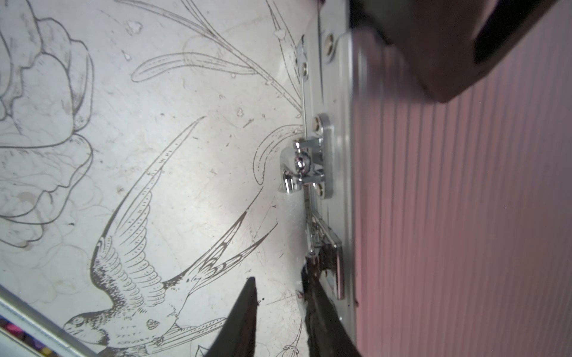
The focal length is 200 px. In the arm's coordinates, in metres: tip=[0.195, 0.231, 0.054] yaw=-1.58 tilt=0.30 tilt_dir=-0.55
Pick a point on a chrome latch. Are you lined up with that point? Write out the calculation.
Chrome latch: at (332, 262)
Spot straight below the gripper: (271, 236)
Error right in the image ≈ 0.026 m
Error up in the image ≈ 0.010 m (measured parallel to the ground, though from here the point appears below the landing spot)
Image right, in the arm's axes = (cos(yaw), sin(yaw)) = (cos(-1.58), sin(-1.58)) = (-0.009, -1.000)
Image up, in the arm's axes = (-sin(yaw), cos(yaw)) = (1.000, -0.009)
Move = error right * image right + error up * image up = 0.026 * (-0.009, -1.000) + 0.010 * (1.000, -0.009) = (0.010, -0.026) m
Target = tip + move = (0.195, 0.231) + (0.010, -0.026) = (0.205, 0.205) m
Distance to move = sqrt(0.010^2 + (-0.026)^2) = 0.028 m
Lined up (within 0.02 m)? 0.028 >= 0.02, so no
